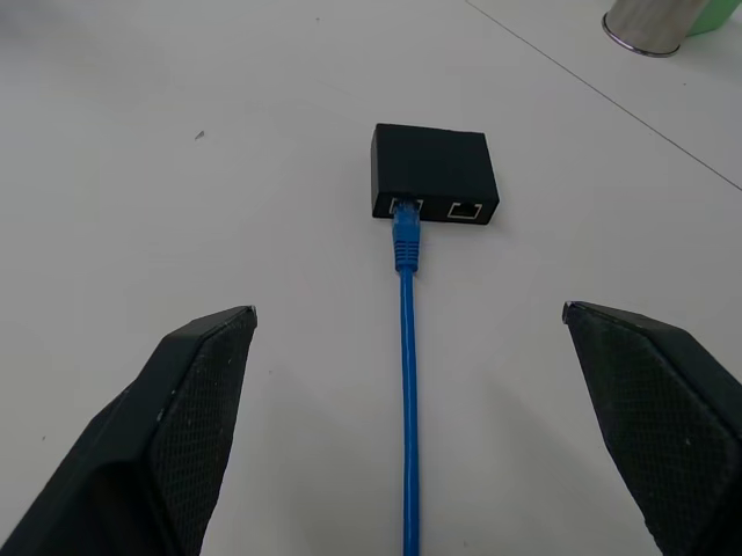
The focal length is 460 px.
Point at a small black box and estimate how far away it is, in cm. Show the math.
Position in the image: (438, 168)
Edges: (372, 170), (494, 178)
Apparent span = sqrt((494 - 372)**2 + (178 - 170)**2) = 122 px
Real span ~ 5.7 cm
Distance = focal length * real span / apparent span = 460 * 5.7 / 122 = 21.5 cm
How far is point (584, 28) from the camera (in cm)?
34.7
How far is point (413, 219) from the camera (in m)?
0.197
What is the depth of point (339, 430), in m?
0.149
